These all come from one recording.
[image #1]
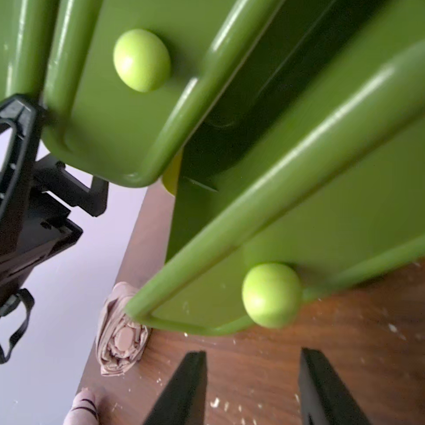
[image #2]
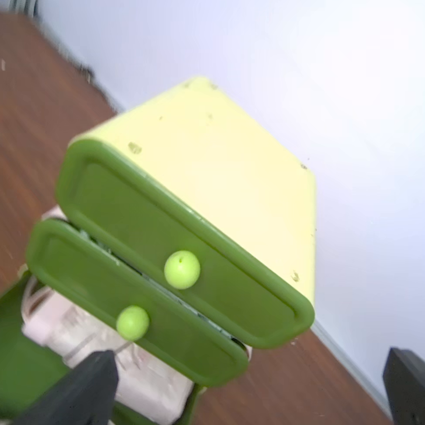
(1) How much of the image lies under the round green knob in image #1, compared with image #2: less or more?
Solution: More.
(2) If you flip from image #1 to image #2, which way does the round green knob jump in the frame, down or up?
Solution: Down.
